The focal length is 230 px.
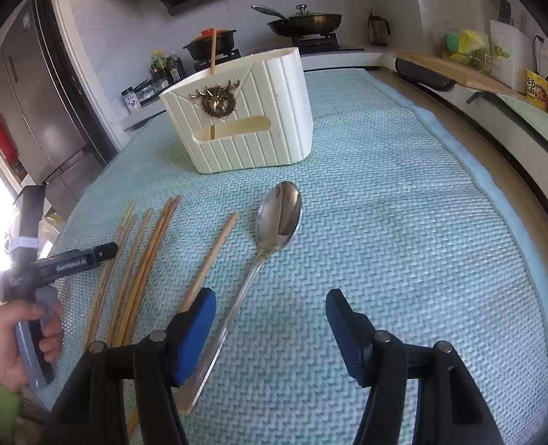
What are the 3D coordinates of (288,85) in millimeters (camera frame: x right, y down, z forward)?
(15, -133, 189)

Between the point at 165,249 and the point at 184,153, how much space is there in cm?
22.2

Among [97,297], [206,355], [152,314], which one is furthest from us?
[97,297]

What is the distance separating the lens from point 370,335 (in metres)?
0.07

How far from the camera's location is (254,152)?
0.820 ft

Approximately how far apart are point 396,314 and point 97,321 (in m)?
0.27

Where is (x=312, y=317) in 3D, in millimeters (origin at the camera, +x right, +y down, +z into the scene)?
(25, 62, 137)

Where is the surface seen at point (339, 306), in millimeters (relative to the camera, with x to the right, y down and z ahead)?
(28, 35, 86)

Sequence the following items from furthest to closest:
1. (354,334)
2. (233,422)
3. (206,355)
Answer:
(206,355)
(233,422)
(354,334)

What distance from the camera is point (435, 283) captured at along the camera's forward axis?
0.417 ft

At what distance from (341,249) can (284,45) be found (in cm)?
125.0

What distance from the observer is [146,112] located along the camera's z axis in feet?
2.30

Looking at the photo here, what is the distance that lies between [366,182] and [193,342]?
20.5 centimetres

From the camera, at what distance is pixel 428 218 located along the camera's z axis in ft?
0.54

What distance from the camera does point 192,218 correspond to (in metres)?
0.23

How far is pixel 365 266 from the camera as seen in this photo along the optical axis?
0.15 meters

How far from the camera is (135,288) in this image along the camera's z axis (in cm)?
17.8

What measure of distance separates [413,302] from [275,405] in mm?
111

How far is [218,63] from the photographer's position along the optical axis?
2.569 feet

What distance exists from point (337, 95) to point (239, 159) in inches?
11.78

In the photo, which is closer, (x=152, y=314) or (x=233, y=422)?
(x=233, y=422)

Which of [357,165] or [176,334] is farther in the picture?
[357,165]

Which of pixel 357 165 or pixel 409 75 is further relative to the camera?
pixel 409 75
